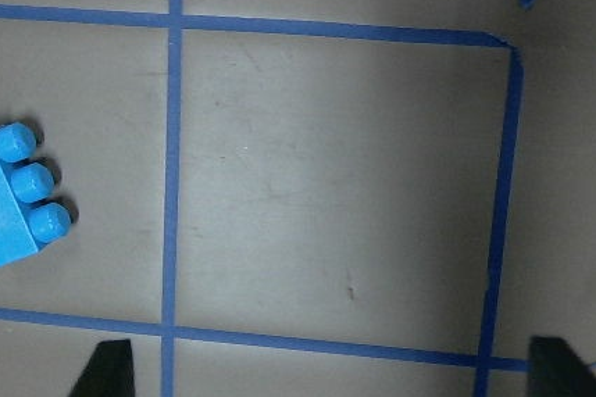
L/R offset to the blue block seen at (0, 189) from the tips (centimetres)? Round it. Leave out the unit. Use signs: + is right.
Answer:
-22
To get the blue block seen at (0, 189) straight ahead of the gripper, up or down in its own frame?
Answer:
down
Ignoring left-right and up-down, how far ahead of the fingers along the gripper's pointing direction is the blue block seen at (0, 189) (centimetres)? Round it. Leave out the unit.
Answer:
29
